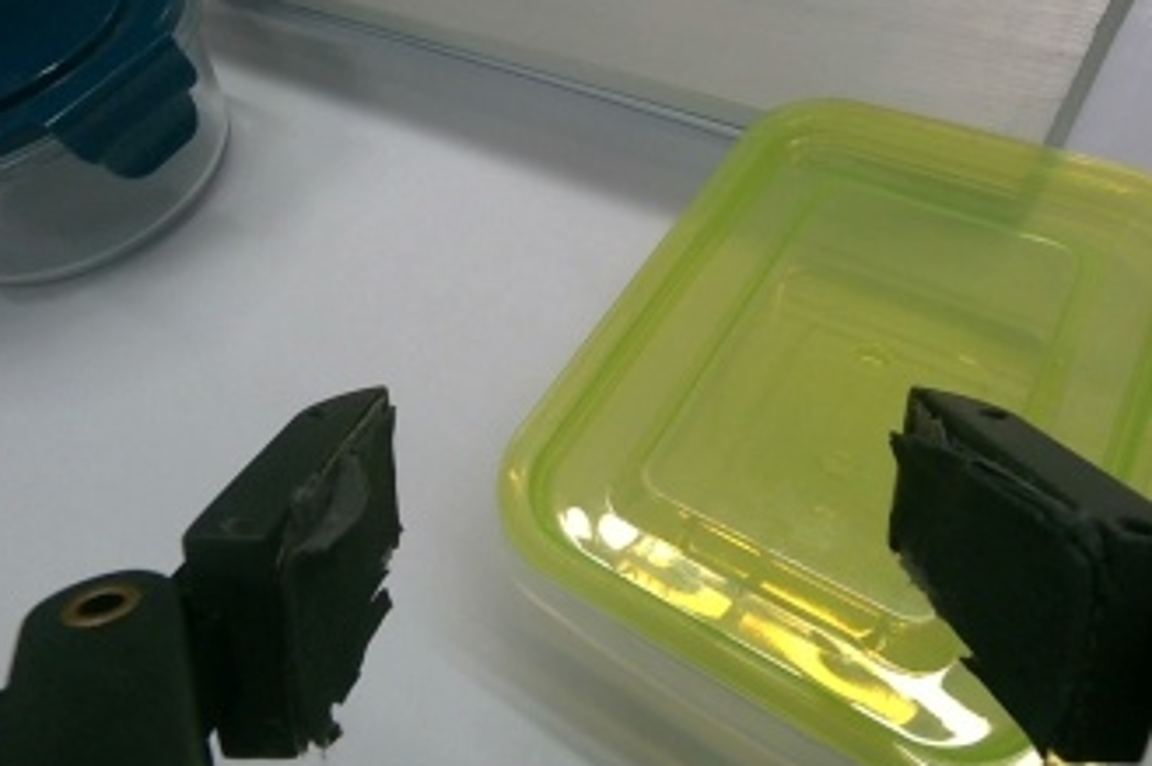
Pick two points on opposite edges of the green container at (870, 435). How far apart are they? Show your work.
True span ≈ 15.3 cm
Edge pixels: (776, 737), (926, 122)
Apparent span = sqrt((926 - 776)^2 + (737 - 122)^2) = 633 px
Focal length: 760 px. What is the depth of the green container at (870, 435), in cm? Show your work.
Depth = focal length * true span / apparent span = 760 * 15.3 / 633 = 18.4 cm
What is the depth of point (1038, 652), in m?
0.074
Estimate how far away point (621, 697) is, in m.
0.175
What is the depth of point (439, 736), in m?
0.176
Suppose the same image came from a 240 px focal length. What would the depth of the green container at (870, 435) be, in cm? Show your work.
Depth = focal length * true span / apparent span = 240 * 15.3 / 633 = 5.8 cm
